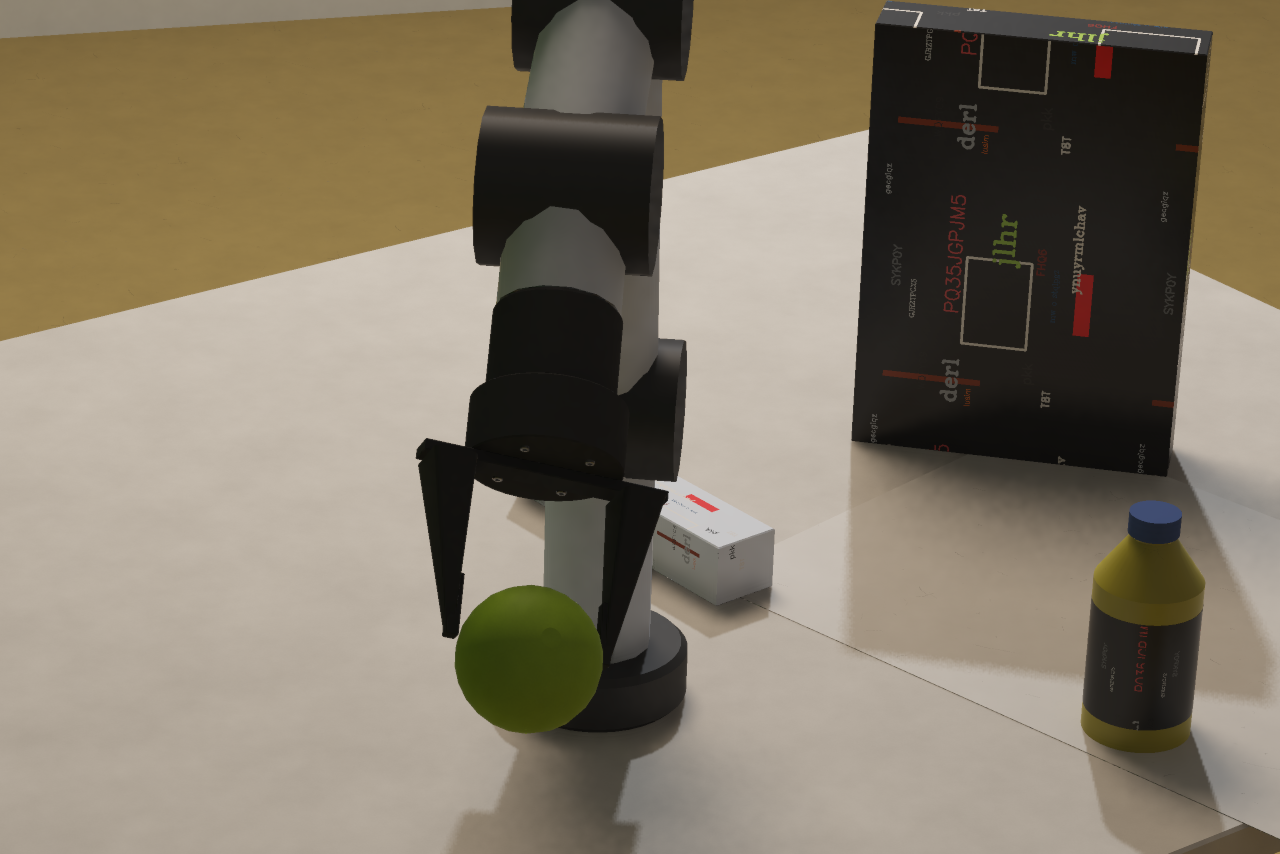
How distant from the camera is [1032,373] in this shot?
100.80 inches

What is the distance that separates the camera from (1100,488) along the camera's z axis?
2.553 metres

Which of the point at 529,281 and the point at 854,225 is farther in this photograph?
the point at 854,225

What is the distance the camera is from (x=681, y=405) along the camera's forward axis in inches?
86.88

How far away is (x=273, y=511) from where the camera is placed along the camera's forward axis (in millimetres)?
2487

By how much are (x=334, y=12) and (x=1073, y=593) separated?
3287 millimetres

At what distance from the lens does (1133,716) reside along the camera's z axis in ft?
7.290

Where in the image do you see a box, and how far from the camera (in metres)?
(1028, 235), 2.521 metres

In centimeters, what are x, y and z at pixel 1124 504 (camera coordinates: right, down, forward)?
(31.8, 5.1, 253.1)

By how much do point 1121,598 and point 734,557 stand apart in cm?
28.3

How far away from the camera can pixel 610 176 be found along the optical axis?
6.352 ft

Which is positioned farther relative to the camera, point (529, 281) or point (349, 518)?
point (349, 518)

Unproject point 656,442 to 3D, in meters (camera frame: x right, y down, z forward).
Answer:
(0.009, 0.009, 2.164)

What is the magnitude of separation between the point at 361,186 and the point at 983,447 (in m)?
2.452

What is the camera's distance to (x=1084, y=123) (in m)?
2.482

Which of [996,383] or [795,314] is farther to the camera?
[795,314]

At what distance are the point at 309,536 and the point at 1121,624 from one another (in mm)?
550

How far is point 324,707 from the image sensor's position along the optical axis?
88.72 inches
